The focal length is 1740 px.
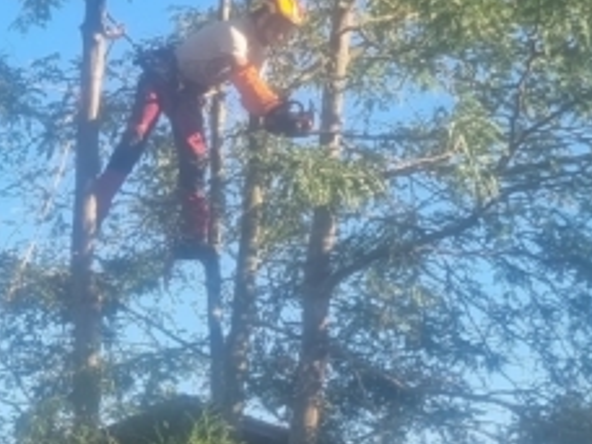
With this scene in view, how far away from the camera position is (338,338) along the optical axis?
37.6 feet

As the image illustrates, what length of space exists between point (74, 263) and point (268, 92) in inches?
70.7

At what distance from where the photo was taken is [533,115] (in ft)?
34.8

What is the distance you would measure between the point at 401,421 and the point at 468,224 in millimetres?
1474

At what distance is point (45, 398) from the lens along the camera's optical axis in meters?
10.2

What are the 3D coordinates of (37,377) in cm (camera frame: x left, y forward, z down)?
(166, 1106, 100)

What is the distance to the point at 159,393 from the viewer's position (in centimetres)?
1068

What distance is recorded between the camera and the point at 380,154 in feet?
35.8

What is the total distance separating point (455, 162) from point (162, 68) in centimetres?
226

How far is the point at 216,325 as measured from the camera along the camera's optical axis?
11657 mm

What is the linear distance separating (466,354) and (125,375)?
2.34m

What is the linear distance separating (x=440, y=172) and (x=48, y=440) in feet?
9.90

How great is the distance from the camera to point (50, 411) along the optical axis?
9890 millimetres

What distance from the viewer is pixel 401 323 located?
11497 millimetres

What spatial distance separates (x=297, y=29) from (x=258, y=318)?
1966 millimetres

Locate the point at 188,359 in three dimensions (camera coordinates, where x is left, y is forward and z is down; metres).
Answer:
(0.70, 11.26, 0.89)

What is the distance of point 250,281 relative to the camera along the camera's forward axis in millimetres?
11424

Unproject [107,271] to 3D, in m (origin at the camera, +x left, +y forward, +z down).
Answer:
(1.25, 11.54, 0.33)
